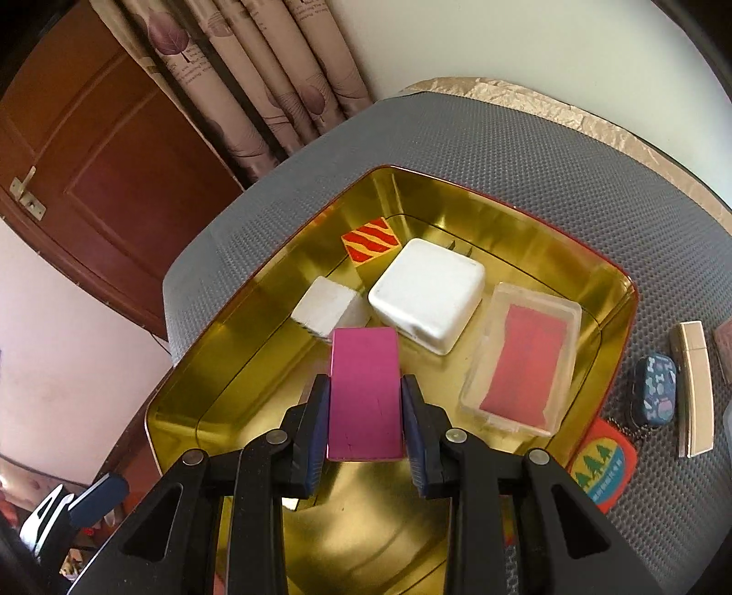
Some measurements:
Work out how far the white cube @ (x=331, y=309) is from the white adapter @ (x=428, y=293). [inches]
Straight line: 2.1 inches.
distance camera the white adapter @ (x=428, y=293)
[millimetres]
I'd say 149 millimetres.
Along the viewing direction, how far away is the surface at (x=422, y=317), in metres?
Looks like 0.142 metres.
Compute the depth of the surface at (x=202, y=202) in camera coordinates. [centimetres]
The depth is 65.9 centimetres.
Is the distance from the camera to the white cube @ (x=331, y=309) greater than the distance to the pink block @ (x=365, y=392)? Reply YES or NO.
YES
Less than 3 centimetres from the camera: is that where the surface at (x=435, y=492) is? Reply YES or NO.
NO
